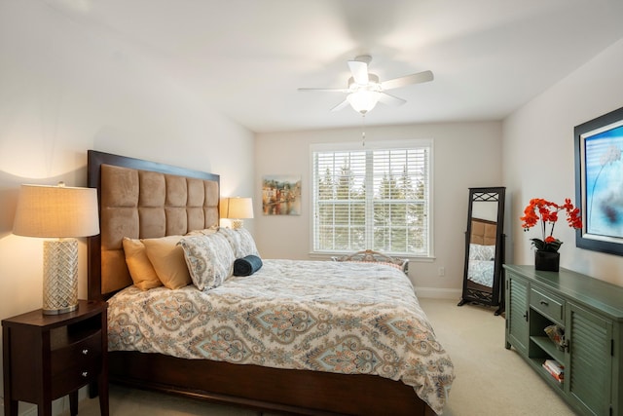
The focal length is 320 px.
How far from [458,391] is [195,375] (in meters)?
1.91

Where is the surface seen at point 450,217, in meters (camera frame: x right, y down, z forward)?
(2.03, 0.14, 4.63)

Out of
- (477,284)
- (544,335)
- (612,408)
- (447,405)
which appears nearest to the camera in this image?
(612,408)

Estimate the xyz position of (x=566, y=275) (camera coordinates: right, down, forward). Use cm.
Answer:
(213, 56, 264)

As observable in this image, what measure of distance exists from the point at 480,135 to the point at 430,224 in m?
1.45

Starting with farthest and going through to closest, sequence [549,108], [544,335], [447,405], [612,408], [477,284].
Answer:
[477,284] > [549,108] > [544,335] > [447,405] > [612,408]

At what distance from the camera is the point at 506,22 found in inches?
84.0

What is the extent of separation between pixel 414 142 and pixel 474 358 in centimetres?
298

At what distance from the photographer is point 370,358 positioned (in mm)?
1836

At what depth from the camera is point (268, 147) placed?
520cm

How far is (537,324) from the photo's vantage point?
104 inches

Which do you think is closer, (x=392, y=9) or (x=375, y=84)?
(x=392, y=9)

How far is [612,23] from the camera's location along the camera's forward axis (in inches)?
84.2

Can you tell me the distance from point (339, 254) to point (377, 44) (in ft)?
10.5

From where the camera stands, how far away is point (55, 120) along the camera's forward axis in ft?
6.75

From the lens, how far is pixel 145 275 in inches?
93.4

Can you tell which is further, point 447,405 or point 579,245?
point 579,245

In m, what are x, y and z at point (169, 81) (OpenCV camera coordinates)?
(-1.40, -1.25, 3.11)

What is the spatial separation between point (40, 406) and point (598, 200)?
387 cm

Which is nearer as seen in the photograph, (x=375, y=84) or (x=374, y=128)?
(x=375, y=84)

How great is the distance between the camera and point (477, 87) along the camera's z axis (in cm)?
326

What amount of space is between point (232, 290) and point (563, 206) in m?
2.92

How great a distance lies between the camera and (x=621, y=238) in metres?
2.25
